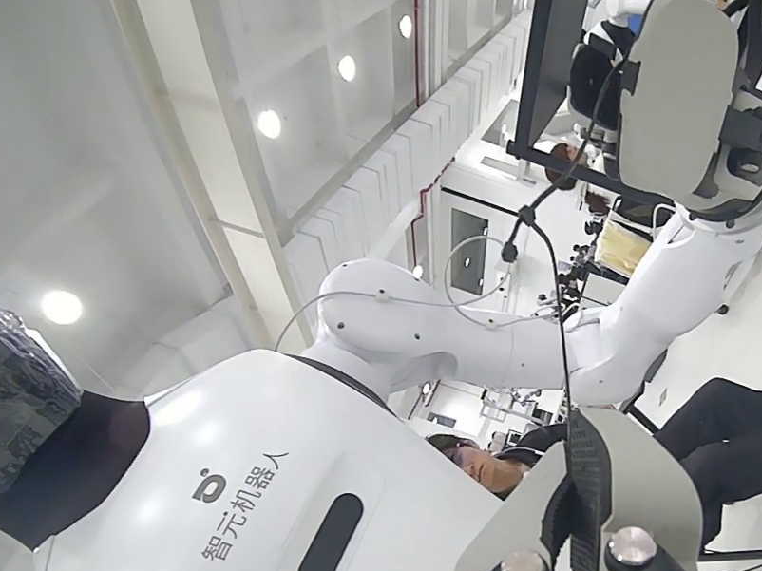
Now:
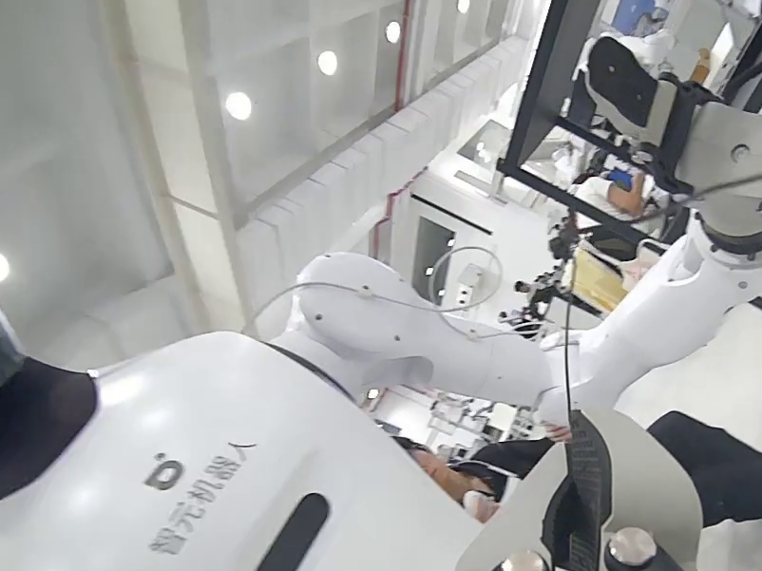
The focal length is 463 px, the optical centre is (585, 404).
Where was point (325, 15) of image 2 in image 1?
[339, 20]
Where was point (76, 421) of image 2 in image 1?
[133, 446]
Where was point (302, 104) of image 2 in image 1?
[328, 113]
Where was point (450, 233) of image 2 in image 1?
[484, 221]
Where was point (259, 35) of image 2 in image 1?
[279, 51]
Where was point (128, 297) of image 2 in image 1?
[195, 319]
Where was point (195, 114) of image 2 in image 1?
[229, 137]
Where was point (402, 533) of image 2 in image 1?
[434, 525]
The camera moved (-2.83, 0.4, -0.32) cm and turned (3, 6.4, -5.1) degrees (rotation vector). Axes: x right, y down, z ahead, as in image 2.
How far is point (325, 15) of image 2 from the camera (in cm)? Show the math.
Same point in image 1: (339, 20)
Lens distortion: too large to triangulate
Depth ≈ 284.0 cm
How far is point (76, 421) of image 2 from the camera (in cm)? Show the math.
Same point in image 1: (133, 446)
Lens distortion: too large to triangulate
Depth ≈ 27.1 cm
